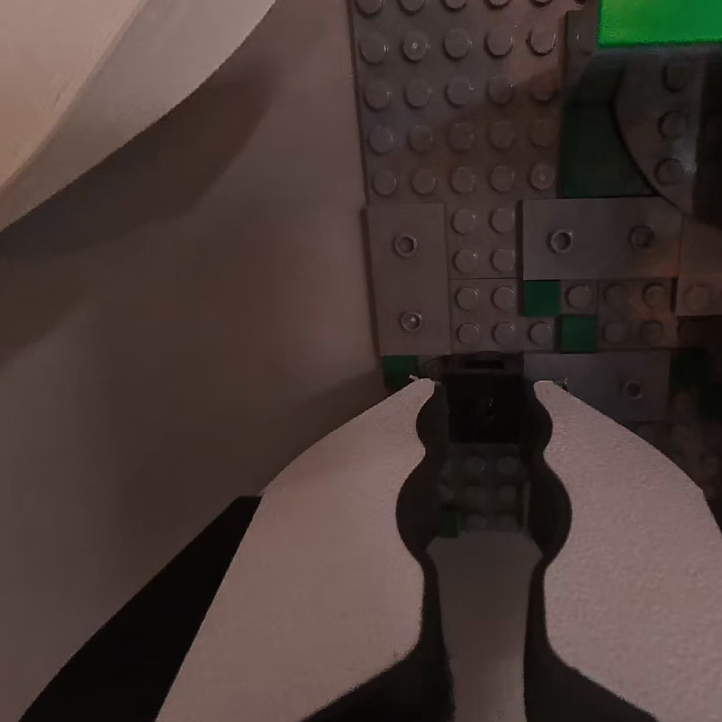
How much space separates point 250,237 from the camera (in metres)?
0.155

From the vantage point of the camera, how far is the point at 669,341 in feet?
0.434

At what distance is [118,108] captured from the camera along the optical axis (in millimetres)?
79

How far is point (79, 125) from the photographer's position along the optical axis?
0.250ft

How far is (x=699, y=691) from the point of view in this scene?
59 mm
